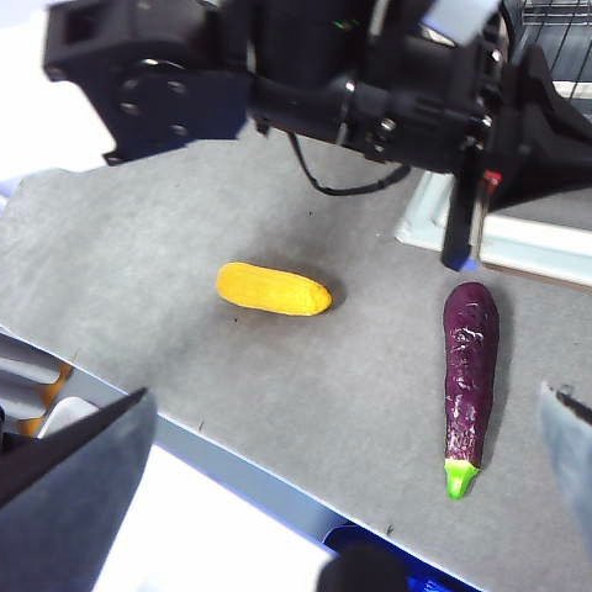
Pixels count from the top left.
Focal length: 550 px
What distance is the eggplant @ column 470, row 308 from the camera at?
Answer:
Somewhere near 0.444 metres.
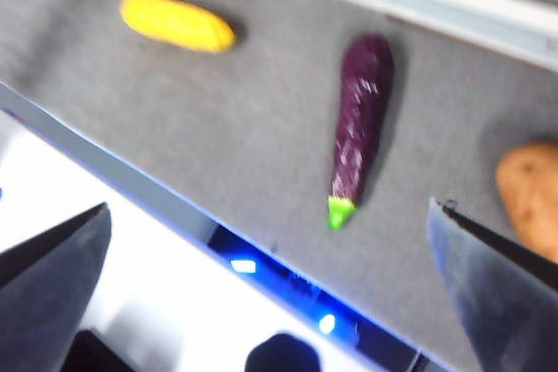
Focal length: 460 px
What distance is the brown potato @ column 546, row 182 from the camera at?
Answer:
Somewhere near 0.300 metres.
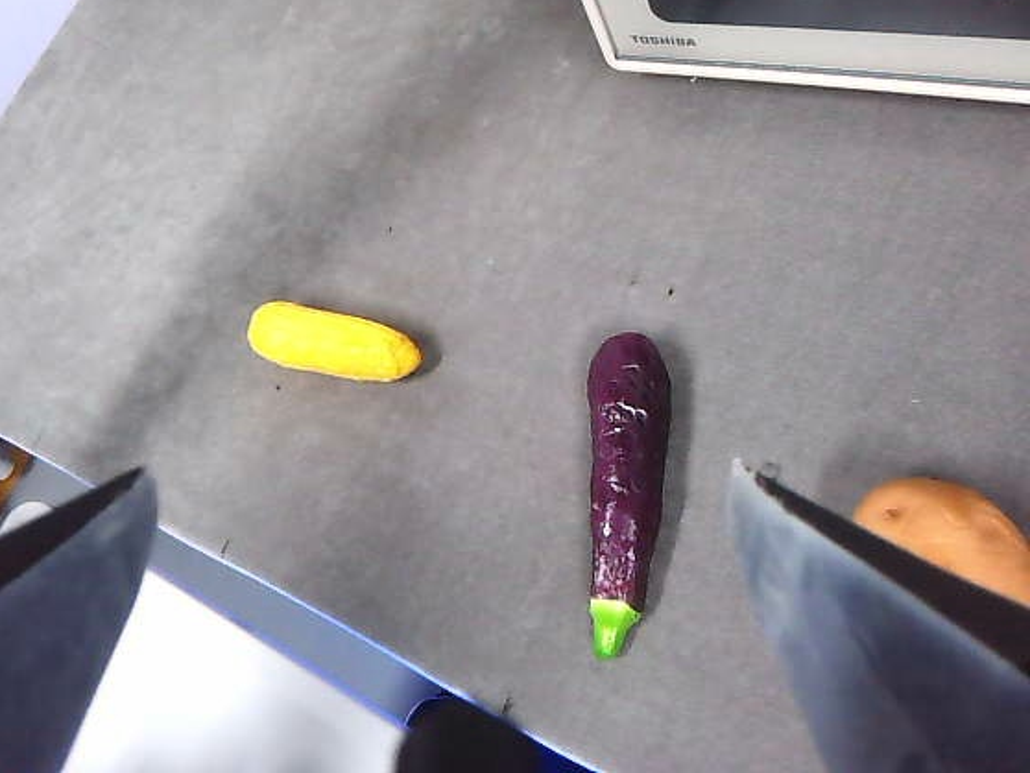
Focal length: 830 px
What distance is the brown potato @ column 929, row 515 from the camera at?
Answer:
Somewhere near 0.346 metres.
